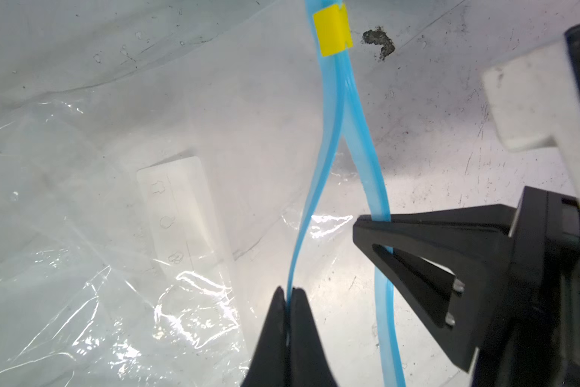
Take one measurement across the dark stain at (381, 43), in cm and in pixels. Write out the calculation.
Real size: about 2.8 cm
Edges: (368, 29), (390, 54)
Apparent size = sqrt((390 - 368)^2 + (54 - 29)^2) = 33 px
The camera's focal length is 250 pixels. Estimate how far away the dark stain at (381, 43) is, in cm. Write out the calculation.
Depth = focal length * real size / apparent size = 250 * 2.8 / 33 = 21.2 cm
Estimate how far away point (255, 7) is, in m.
0.205
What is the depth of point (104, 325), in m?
0.195
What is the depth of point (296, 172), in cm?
21.7
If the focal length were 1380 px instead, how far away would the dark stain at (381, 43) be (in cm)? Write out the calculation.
Depth = focal length * real size / apparent size = 1380 * 2.8 / 33 = 117.1 cm
